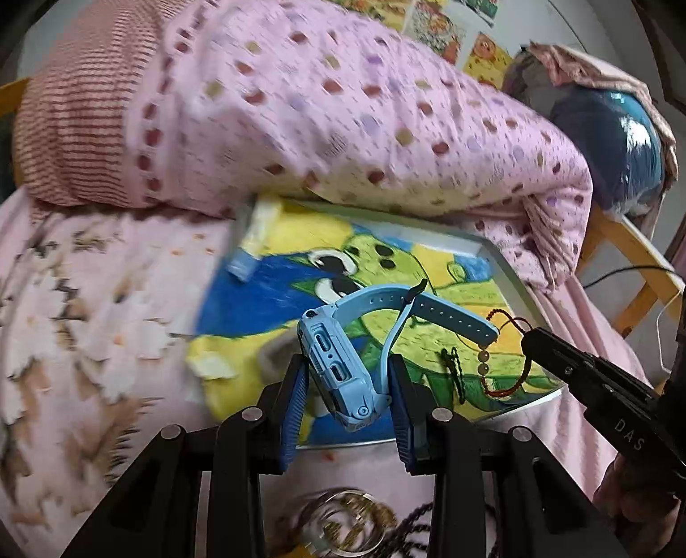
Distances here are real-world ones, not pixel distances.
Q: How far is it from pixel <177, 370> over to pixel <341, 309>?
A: around 12.6 centimeters
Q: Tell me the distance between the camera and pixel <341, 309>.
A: around 12.9 centimeters
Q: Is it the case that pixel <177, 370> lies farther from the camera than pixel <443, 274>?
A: no
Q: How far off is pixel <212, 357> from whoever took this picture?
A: around 13.4 centimeters
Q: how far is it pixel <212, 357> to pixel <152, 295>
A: around 11.2 centimeters
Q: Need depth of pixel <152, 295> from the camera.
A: around 19.2 centimeters
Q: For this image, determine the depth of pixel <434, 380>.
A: around 21.2 centimeters
